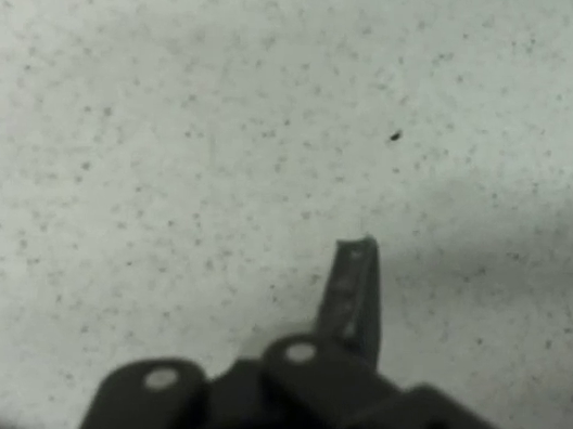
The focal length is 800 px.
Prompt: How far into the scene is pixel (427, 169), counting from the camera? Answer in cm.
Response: 22.1

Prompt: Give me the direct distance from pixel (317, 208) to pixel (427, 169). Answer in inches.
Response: 1.3

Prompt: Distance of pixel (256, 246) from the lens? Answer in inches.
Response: 9.1

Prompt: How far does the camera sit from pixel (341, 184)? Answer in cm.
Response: 22.2

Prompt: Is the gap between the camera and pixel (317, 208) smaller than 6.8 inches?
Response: no

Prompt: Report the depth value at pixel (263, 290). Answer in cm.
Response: 23.9

